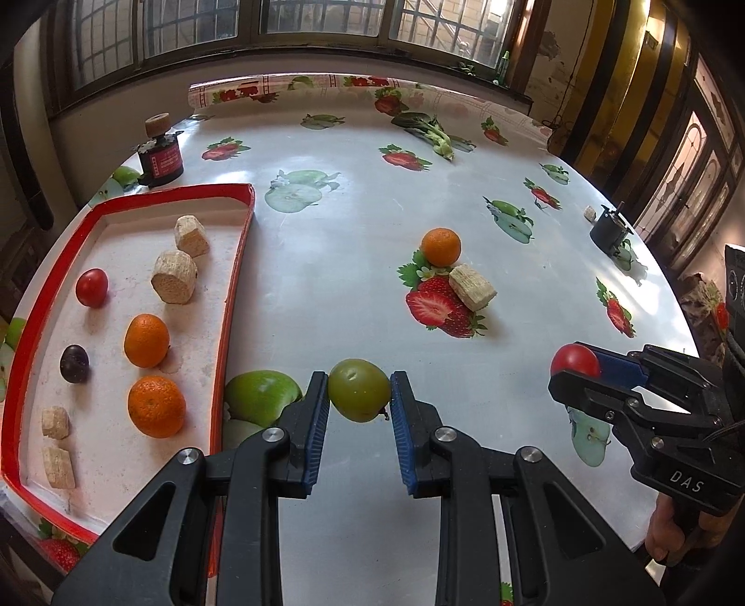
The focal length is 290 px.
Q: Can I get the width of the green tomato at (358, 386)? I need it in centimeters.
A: It's about 2.6 centimeters across.
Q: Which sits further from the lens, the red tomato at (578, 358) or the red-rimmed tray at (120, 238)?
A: The red-rimmed tray.
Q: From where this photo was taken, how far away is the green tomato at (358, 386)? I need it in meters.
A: I'd estimate 0.110 meters.
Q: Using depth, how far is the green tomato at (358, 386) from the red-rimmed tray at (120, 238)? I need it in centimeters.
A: My estimate is 28.9 centimeters.
